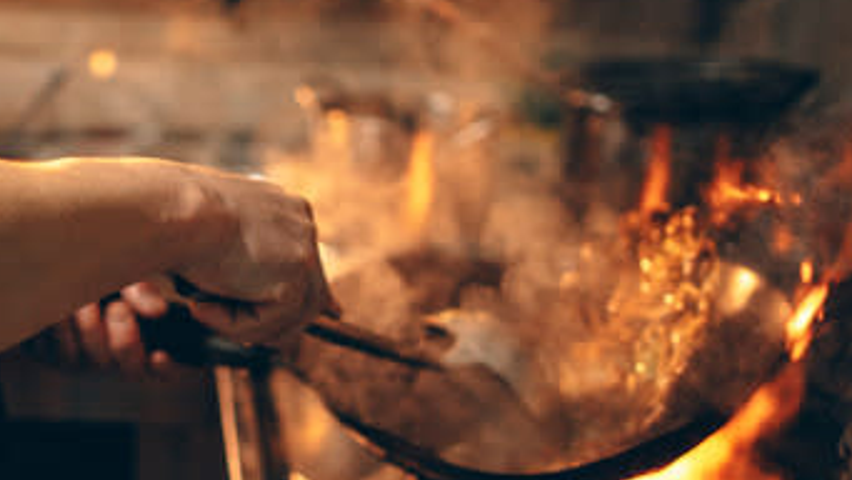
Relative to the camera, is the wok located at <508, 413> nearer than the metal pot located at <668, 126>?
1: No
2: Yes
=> 2
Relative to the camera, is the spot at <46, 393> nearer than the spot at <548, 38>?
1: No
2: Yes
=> 2
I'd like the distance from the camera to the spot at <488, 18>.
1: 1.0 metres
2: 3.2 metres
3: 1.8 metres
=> 3
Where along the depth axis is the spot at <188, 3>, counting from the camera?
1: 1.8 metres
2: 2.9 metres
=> 1
